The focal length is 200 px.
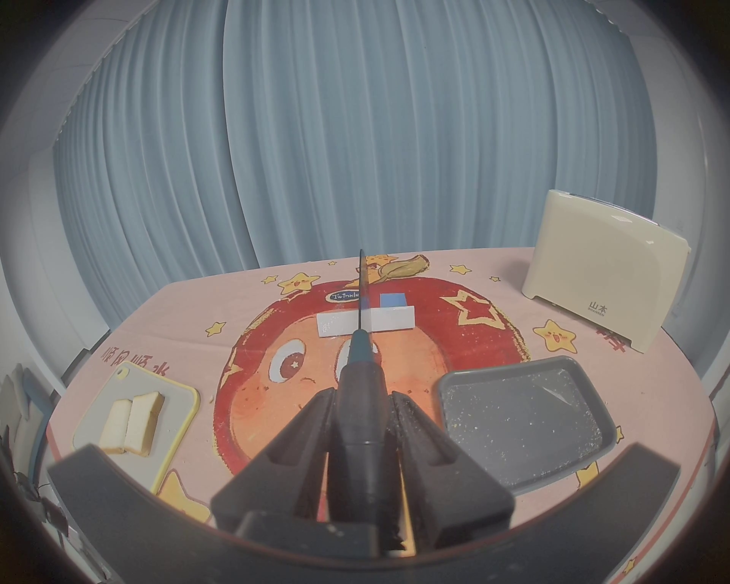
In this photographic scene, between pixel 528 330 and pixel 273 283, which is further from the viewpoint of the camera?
pixel 273 283

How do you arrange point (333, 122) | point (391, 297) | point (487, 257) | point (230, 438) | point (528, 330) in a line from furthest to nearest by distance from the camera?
point (333, 122)
point (487, 257)
point (391, 297)
point (528, 330)
point (230, 438)

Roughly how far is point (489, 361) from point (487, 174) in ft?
3.165

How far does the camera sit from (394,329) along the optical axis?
0.746 feet

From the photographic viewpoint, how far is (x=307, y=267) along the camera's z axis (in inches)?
16.86

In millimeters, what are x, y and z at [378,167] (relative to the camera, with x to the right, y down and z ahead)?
(55, -528, 746)

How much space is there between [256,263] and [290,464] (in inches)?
43.50

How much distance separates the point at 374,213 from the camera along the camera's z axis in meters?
0.849

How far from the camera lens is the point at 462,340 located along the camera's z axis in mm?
205

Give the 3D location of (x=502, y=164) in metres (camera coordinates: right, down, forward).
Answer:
(0.632, -0.592, 0.694)

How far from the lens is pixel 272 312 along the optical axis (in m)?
0.292

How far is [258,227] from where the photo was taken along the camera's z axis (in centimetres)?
85.5

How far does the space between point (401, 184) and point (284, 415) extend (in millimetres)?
886

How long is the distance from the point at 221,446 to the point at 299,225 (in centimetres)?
91.1

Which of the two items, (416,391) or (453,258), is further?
(453,258)

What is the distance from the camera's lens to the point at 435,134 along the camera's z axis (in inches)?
26.20

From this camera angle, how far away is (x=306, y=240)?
3.068 ft
